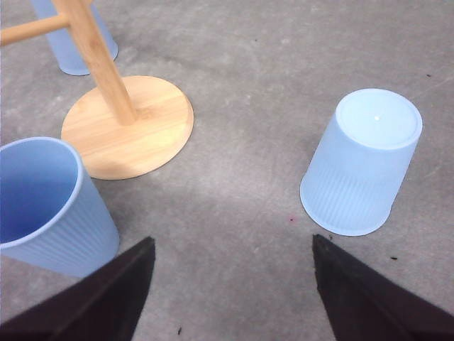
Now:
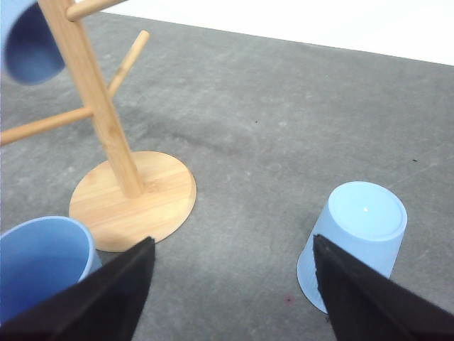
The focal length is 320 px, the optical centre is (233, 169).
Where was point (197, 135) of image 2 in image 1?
[192, 57]
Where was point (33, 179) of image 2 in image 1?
[21, 110]
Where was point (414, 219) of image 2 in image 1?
[425, 137]
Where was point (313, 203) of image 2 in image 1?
[318, 124]
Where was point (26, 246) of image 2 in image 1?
[13, 170]
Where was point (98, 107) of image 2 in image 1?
[74, 15]
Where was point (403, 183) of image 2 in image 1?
[416, 100]
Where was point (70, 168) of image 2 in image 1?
[58, 98]
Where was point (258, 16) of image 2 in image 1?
out of view
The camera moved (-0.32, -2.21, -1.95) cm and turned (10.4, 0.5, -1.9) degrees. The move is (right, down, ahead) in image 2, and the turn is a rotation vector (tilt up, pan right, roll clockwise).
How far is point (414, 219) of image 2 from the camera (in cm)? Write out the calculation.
Same point in image 1: (425, 137)
Lens distortion: small
Corrected for the turn = (425, 137) rotated by (-10.4, -0.5, 1.9) degrees = (421, 202)
Parallax in y = 202 - 219 = -17 px
Pixels from centre = 202 - 169 = 33 px
Depth = (focal length * move down - pixels from centre * move ahead) / parallax = (320 * (-2.21) - 33 * (-1.95)) / (-17) = (-707.2 - (-64.35)) / (-17) = -642.85 / (-17) = 37.8 cm
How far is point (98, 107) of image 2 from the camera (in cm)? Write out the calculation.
Same point in image 1: (74, 15)
Lens distortion: small
Corrected for the turn = (74, 15) rotated by (-10.4, -0.5, 1.9) degrees = (85, 76)
Parallax in y = 76 - 107 = -31 px
Pixels from centre = 76 - 169 = -93 px
Depth = (focal length * move down - pixels from centre * move ahead) / parallax = (320 * (-2.21) - (-93) * (-1.95)) / (-31) = (-707.2 - 181.35) / (-31) = -888.55 / (-31) = 28.7 cm
